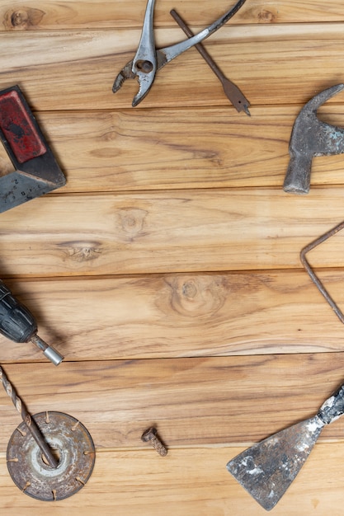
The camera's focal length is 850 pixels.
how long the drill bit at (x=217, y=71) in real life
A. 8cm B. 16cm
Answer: B.
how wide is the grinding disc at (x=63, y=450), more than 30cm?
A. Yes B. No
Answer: B.
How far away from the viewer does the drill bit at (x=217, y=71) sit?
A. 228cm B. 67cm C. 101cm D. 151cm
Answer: C.
